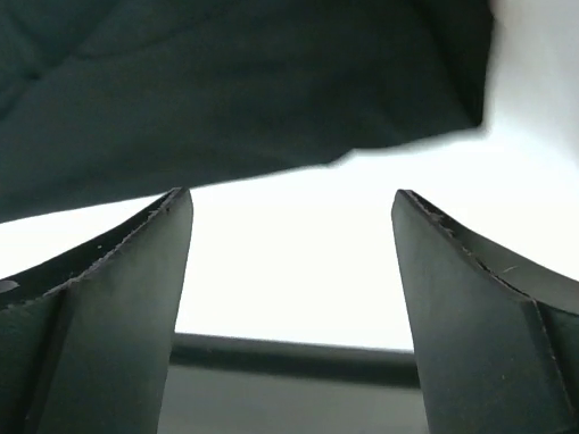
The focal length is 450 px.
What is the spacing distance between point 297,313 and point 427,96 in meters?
0.16

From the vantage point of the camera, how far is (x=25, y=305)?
0.06m

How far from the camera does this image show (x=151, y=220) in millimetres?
115

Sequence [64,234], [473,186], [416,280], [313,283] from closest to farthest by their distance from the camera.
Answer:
[416,280] < [473,186] < [313,283] < [64,234]

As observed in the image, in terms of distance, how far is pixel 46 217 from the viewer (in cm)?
36.3

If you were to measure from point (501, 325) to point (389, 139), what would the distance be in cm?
17.2

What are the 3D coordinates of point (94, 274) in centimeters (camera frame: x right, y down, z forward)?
(-3.6, 1.1, 8.3)

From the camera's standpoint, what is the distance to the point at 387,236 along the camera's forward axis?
0.26 m

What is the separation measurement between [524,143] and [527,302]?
0.17 m

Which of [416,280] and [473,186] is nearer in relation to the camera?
[416,280]

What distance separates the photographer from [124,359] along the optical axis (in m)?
0.10

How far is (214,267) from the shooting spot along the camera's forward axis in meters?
0.31

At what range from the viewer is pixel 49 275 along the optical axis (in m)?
0.08

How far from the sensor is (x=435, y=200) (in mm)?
238

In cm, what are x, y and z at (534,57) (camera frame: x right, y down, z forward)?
(11.2, -7.3, 20.0)

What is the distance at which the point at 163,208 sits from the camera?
0.12 metres

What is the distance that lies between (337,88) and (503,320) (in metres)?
0.18

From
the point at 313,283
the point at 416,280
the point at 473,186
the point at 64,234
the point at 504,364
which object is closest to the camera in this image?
the point at 504,364

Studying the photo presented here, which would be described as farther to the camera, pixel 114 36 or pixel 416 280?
pixel 114 36

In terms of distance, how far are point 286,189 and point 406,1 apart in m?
0.12

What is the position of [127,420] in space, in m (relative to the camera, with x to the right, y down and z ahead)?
(-0.038, 0.048, 0.104)

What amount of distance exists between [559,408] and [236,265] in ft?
0.83
